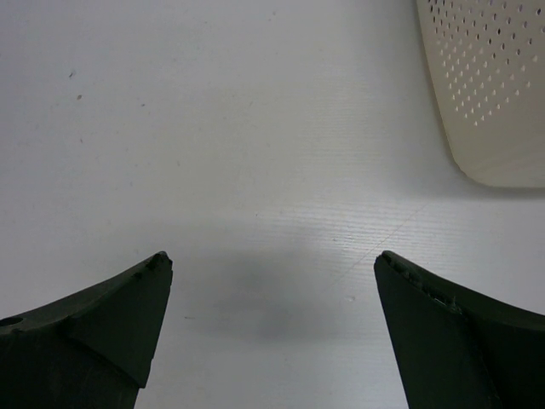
What's the length of the vector from the cream perforated laundry basket located at (495, 84) to the point at (98, 126)? (Unit: cm) ~34.6cm
is the camera less than 36cm away from the cream perforated laundry basket located at (495, 84) Yes.
how much farther is the point at (225, 286) compared to the point at (491, 365)
(Unit: cm) It's 24.0cm deeper.
Please compute the straight-line distance between the point at (491, 365) and the point at (394, 229). (Unit: cm) About 24.4cm, straight-line.
how far between the point at (271, 102) and the point at (386, 78)
(Unit: cm) Best guess: 11.4cm.
So how far away from us is the point at (98, 126) in this picture? (Unit: cm) That's 33.8cm.
distance from camera to the point at (386, 78)? (Unit: cm) Its depth is about 32.2cm.
The point at (271, 102) — depth? (Unit: cm) It's roughly 32.8cm from the lens.
